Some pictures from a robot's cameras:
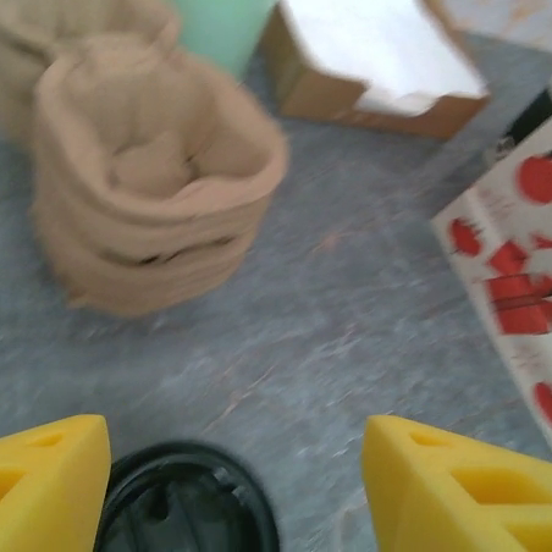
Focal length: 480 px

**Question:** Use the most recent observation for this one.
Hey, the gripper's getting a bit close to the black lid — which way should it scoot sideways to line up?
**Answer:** Left

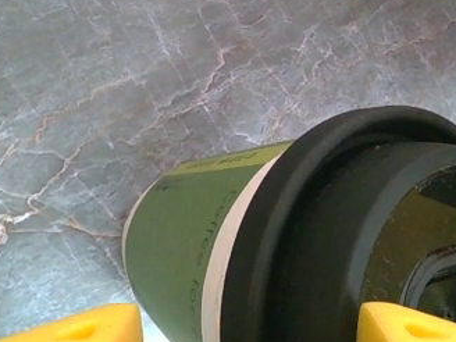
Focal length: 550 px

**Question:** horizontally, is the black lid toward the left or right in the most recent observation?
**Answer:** Right

